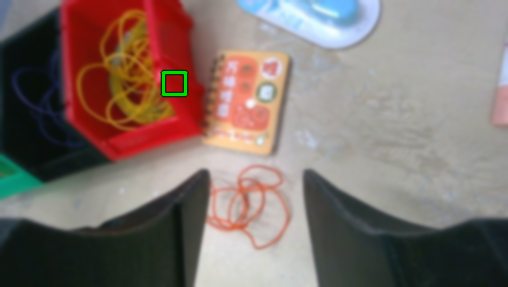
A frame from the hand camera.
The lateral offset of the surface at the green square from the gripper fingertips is 76 mm left.
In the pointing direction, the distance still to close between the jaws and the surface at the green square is 113 mm.
